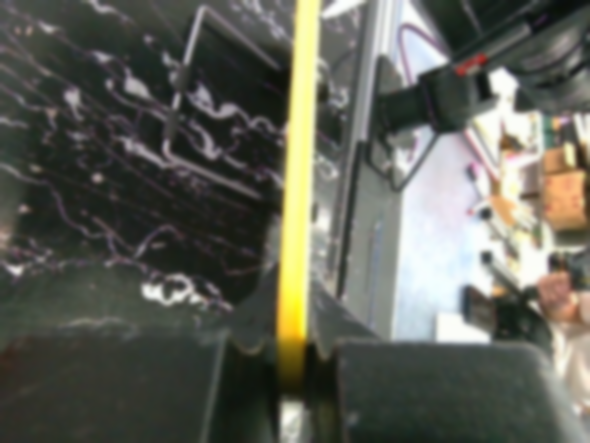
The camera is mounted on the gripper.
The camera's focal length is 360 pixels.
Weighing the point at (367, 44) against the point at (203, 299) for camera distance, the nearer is the point at (203, 299).
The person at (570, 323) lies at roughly 1.057 meters from the camera.
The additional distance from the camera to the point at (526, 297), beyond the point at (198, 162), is 0.689 meters.
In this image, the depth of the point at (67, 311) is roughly 0.230 meters.
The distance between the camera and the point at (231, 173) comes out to 0.336 meters.
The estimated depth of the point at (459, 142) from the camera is 0.808 meters.
